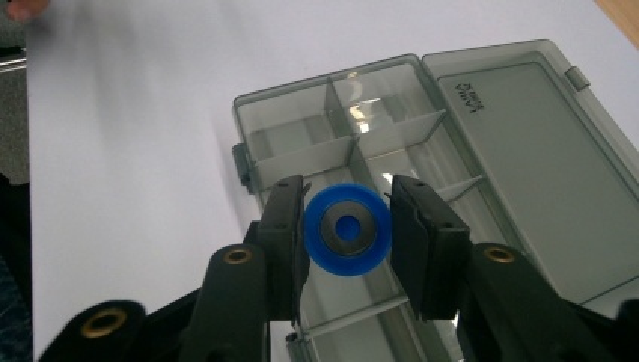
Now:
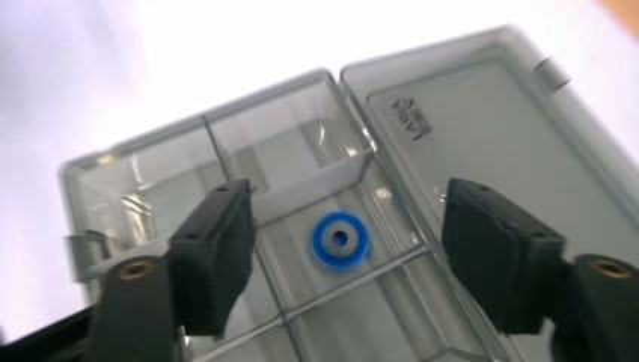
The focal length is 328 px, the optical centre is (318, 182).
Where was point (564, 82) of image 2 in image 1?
[585, 85]
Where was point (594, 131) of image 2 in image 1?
[608, 123]
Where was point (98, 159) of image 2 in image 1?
[257, 96]
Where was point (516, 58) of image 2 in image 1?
[551, 63]
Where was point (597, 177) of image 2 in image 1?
[607, 157]
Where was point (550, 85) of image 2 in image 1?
[575, 87]
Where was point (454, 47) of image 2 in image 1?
[503, 50]
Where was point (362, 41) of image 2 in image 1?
[430, 40]
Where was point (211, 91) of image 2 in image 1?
[315, 65]
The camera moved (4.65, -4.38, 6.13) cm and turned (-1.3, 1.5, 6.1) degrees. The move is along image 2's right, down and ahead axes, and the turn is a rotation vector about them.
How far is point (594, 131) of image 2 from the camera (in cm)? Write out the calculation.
Match in image 1: (608, 123)
Lens distortion: small
Without the rotation = (608, 123) rotated by (1.3, -1.5, -6.1) degrees = (586, 87)
Shift in y = 87 - 131 = -44 px
Pixels from centre = 87 - 182 = -95 px
Depth = (focal length * move down - pixels from centre * move ahead) / shift = (328 * (-4.38) - (-95) * 6.13) / (-44) = (-1436.64 - (-582.35)) / (-44) = -854.29 / (-44) = 19.4 cm
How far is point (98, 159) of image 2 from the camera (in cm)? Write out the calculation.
Match in image 1: (257, 96)
Lens distortion: small
Without the rotation = (257, 96) rotated by (1.3, -1.5, -6.1) degrees = (238, 95)
Shift in x = 238 - 98 = 140 px
Pixels from centre = 238 - 318 = -80 px
Depth = (focal length * move right - pixels from centre * move ahead) / shift = (328 * 4.65 - (-80) * 6.13) / 140 = (1525.2 - (-490.4)) / 140 = 2015.6 / 140 = 14.4 cm
